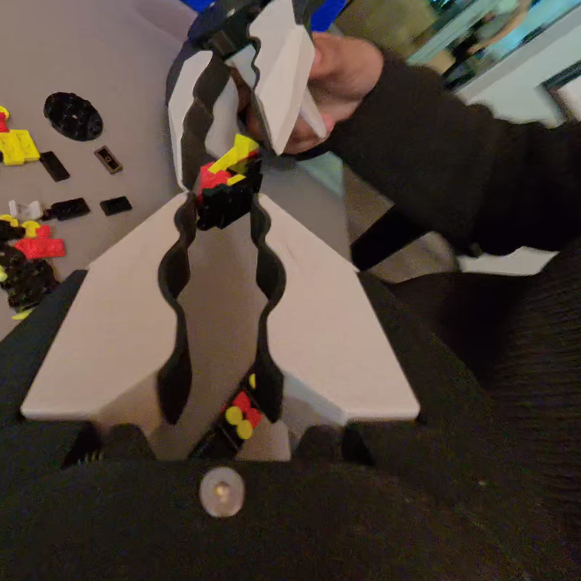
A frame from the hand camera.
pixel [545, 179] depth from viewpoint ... 36.0 centimetres.
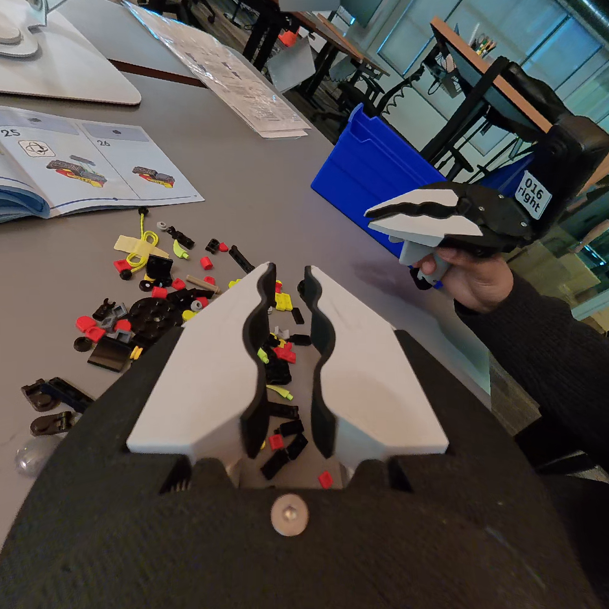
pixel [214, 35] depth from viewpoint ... 310.5 centimetres.
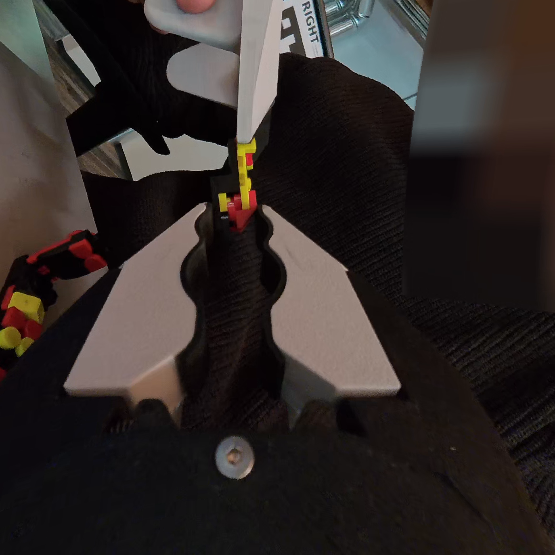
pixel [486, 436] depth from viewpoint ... 6.6 centimetres.
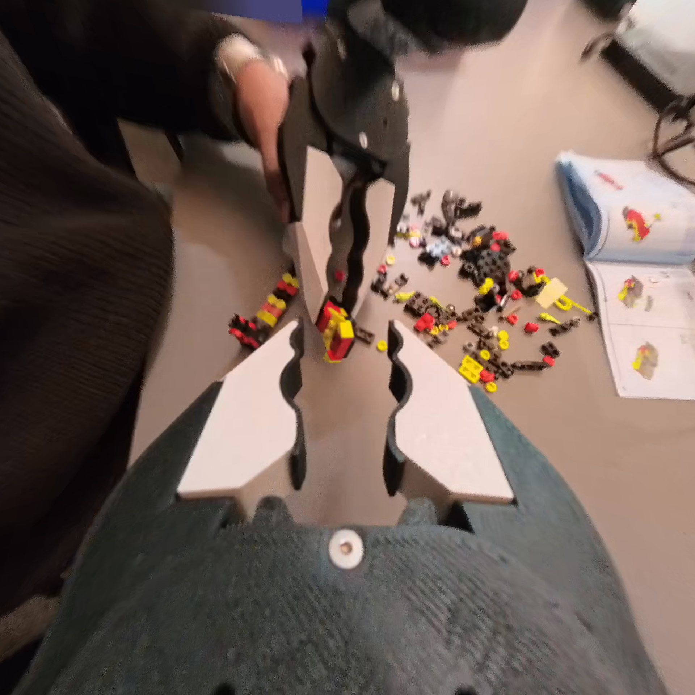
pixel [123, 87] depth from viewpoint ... 25.0 centimetres.
